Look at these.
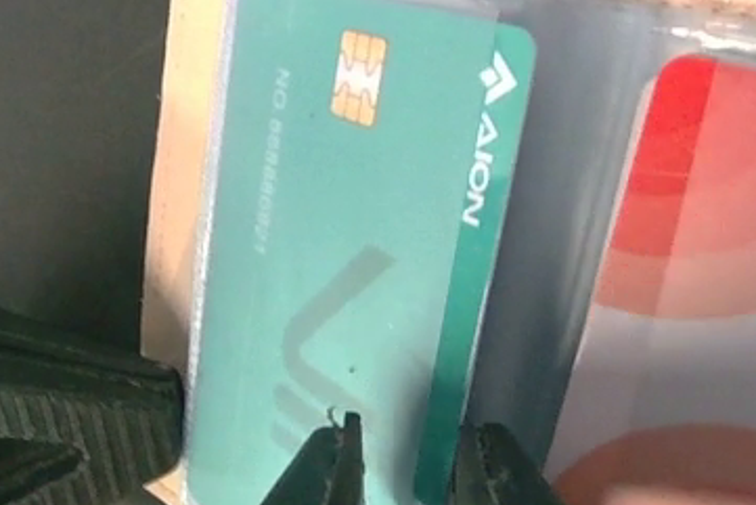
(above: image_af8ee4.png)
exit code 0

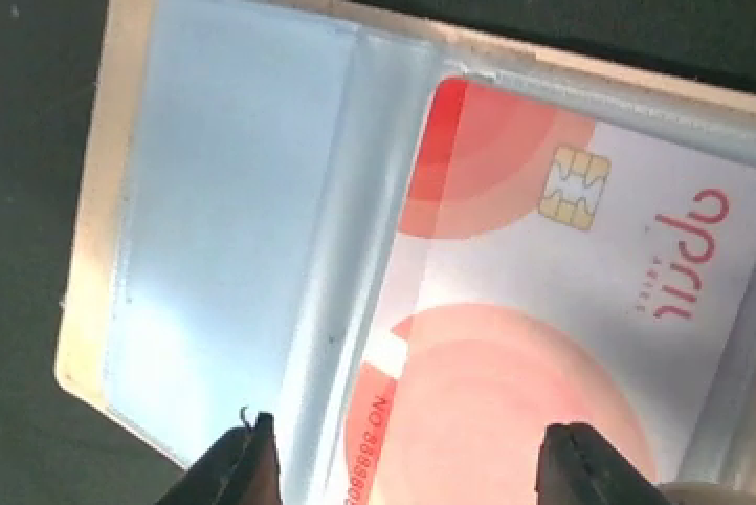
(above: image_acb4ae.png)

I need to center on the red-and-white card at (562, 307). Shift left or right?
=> The red-and-white card at (562, 307) lies to the gripper's right.
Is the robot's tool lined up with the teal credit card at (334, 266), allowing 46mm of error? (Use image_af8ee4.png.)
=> yes
